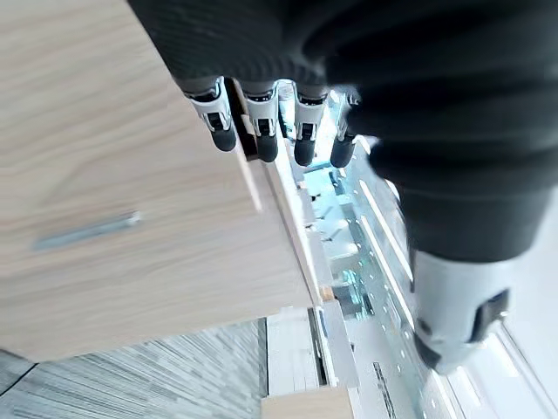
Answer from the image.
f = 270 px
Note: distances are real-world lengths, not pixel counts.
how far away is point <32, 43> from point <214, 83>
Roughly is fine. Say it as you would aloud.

Two hundred fifty-six millimetres

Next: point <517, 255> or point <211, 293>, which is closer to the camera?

Point <517, 255>

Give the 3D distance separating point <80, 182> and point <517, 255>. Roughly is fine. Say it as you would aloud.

Four hundred thirty-six millimetres

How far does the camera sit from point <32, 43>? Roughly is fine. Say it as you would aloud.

Two hundred forty-five millimetres

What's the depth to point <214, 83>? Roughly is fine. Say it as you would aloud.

One hundred eighteen millimetres

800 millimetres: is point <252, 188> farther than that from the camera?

No

